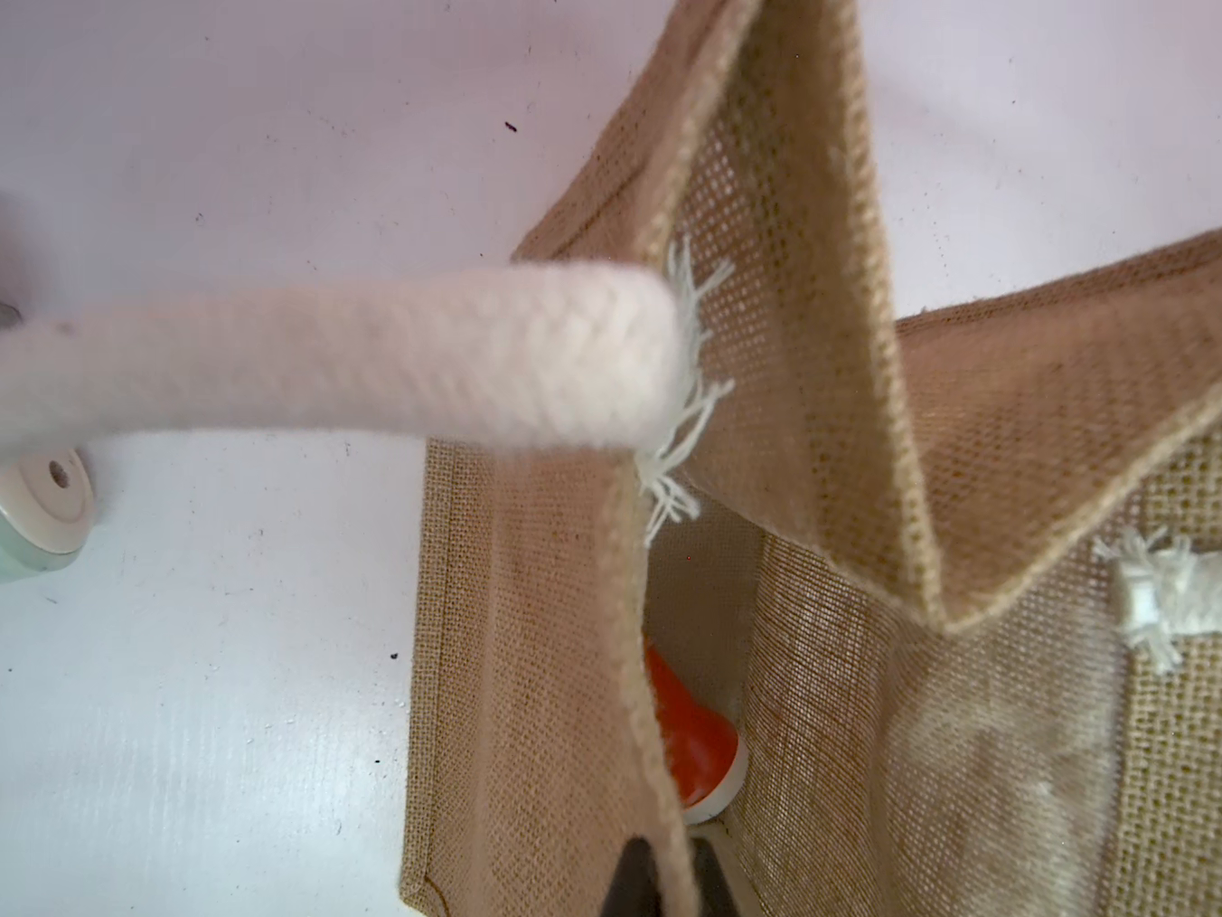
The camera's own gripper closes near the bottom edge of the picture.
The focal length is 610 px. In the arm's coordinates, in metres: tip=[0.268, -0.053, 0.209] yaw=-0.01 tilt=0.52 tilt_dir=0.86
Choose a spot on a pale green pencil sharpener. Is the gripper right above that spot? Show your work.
Pale green pencil sharpener: at (2, 525)
Going straight down, the gripper lands at: (514, 619)
Offset right in the picture ~ -0.148 m
Offset up in the picture ~ 0.048 m
Picture right, in the arm's axes = (cos(yaw), sin(yaw)) = (cos(-0.01), sin(-0.01)) = (1.000, -0.010)
Picture up, in the arm's axes = (-sin(yaw), cos(yaw)) = (0.010, 1.000)
Move = offset right * picture right + offset up * picture up = -0.148 * (1.000, -0.010) + 0.048 * (0.010, 1.000) = (-0.148, 0.049) m
Target = tip + move = (0.268, -0.053) + (-0.148, 0.049) = (0.120, -0.004) m
Length of the move = sqrt((-0.148)**2 + 0.049**2) = 0.156 m
Lined up (within 0.02 m)? 0.156 >= 0.02, so no
